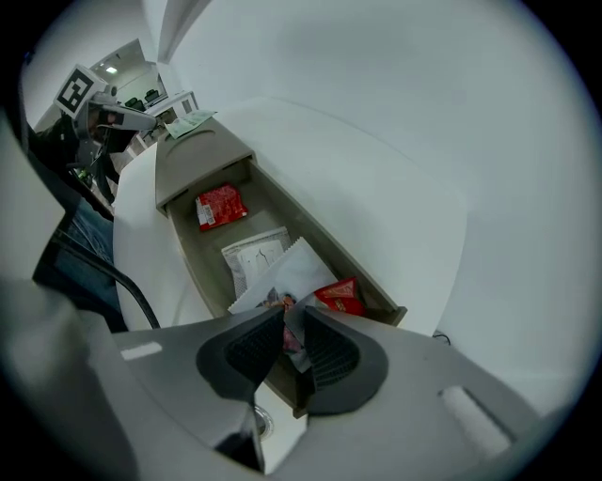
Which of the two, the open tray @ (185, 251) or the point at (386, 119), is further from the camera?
The more distant is the point at (386, 119).

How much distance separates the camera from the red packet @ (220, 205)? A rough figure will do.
That's 16 cm.

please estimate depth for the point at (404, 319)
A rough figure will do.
The depth is 13 cm.

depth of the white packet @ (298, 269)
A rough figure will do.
The depth is 12 cm.

